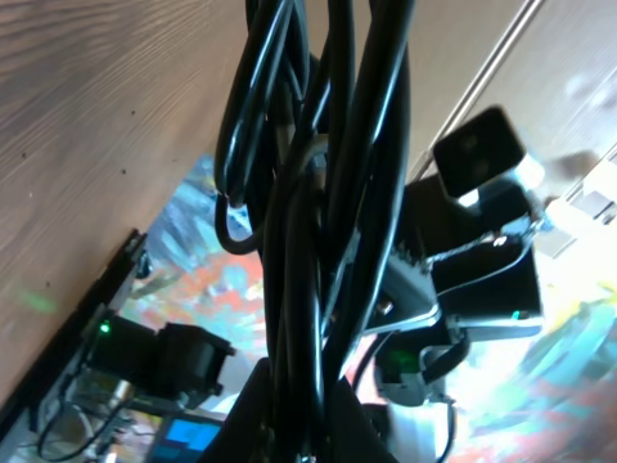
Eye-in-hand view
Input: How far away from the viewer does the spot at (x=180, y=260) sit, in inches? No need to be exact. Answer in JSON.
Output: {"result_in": 48}
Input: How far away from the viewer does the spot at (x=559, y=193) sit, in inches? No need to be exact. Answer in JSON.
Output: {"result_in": 35}
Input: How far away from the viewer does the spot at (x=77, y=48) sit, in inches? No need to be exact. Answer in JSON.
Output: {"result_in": 9}
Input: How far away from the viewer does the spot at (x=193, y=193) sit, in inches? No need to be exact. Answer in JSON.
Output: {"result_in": 42}
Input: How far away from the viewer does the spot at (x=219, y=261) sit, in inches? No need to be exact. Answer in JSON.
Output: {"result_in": 48}
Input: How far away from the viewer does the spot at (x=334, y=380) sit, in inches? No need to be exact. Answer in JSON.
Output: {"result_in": 3}
